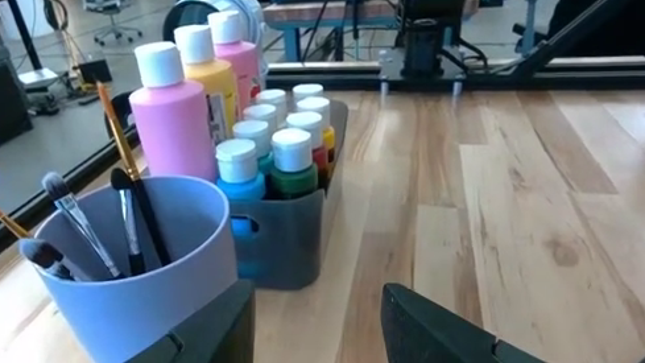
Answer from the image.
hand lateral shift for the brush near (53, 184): Left 9.9 centimetres
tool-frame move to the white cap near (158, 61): Left 8.8 centimetres, up 6.6 centimetres and forward 18.7 centimetres
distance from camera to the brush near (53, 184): 16.3 centimetres
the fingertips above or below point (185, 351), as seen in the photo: Above
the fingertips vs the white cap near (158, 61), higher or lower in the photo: Lower
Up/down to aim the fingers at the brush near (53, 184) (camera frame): Up
